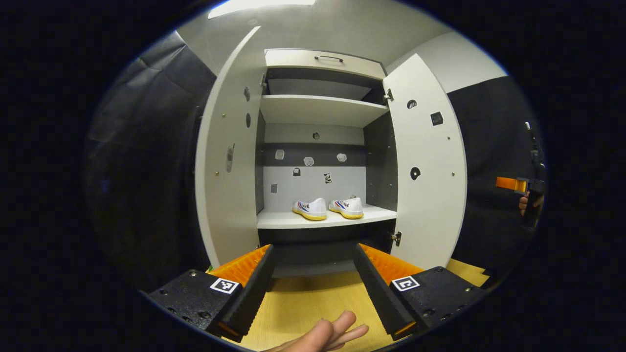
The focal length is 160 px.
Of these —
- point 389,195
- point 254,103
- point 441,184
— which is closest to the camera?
point 441,184

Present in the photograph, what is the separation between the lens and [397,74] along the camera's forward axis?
0.391m

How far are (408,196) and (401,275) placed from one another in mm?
424

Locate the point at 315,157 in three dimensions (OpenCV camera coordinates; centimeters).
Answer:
(1.3, -10.9, 70.8)

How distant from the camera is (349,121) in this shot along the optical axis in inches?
26.23

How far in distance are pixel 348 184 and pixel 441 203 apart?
0.474 meters

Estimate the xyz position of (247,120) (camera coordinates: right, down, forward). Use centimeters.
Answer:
(-15.0, -15.2, 31.6)

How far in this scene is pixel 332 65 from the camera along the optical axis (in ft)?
1.497

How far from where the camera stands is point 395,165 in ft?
1.641

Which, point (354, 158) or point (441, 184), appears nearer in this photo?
point (441, 184)

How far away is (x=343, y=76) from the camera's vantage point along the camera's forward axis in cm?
50.5

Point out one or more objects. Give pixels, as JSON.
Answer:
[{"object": "handle", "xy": [328, 58]}]

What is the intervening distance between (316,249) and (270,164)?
458 mm

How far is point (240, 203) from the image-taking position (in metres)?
0.284

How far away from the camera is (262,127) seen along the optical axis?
59.6cm

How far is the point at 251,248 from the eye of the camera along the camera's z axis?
31.3 cm

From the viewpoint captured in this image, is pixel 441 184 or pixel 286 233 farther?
pixel 286 233

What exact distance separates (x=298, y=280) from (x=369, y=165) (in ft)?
2.147
